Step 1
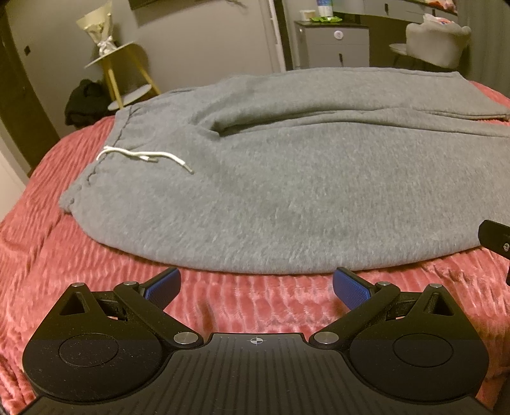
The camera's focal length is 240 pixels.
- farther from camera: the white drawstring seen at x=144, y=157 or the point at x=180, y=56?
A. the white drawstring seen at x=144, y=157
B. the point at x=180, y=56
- B. the point at x=180, y=56
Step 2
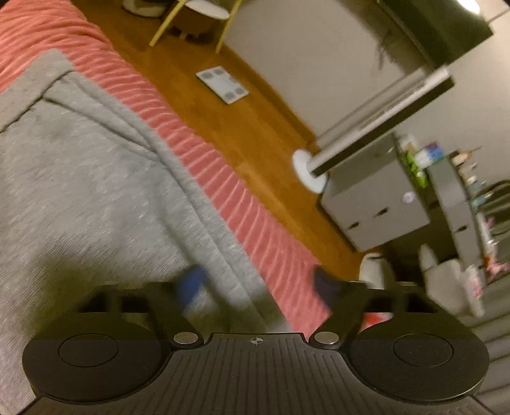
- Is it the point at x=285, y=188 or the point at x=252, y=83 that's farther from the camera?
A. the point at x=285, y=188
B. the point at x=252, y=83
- B. the point at x=252, y=83
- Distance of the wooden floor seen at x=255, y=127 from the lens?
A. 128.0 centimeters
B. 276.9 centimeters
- A. 128.0 centimeters
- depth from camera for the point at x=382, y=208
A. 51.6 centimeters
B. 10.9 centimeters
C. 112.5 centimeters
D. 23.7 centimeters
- C. 112.5 centimeters
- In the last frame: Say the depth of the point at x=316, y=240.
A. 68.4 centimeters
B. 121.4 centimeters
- B. 121.4 centimeters
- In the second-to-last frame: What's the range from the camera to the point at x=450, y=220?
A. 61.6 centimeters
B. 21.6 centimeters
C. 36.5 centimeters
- B. 21.6 centimeters
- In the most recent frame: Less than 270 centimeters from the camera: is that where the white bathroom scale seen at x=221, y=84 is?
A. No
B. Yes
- B. Yes
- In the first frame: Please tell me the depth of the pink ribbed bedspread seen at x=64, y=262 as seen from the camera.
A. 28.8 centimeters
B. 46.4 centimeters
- A. 28.8 centimeters
